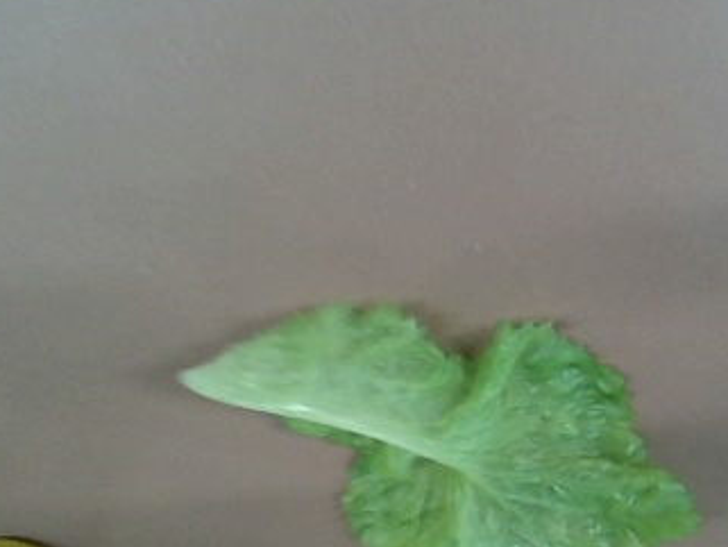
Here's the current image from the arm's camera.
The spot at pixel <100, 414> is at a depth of 30.9 cm.
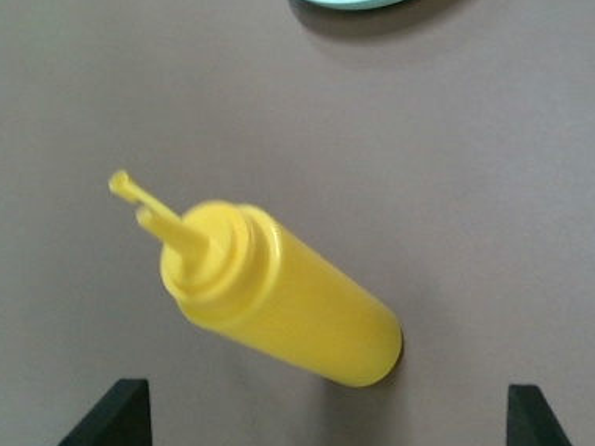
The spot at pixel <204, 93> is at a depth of 49.5 cm.
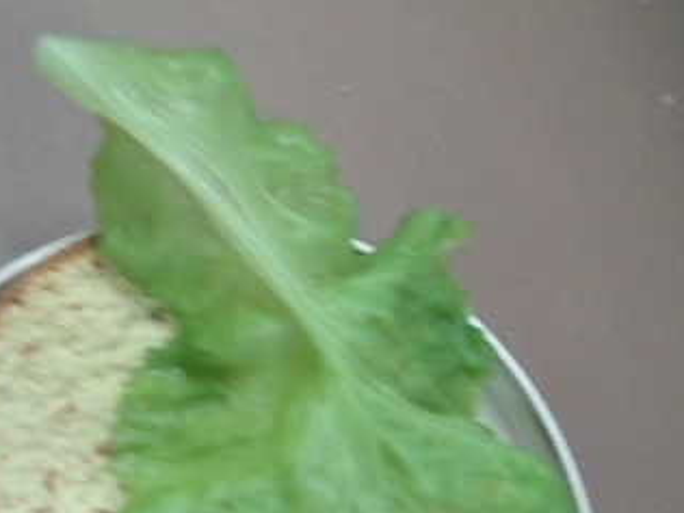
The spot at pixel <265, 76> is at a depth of 28.1 cm.
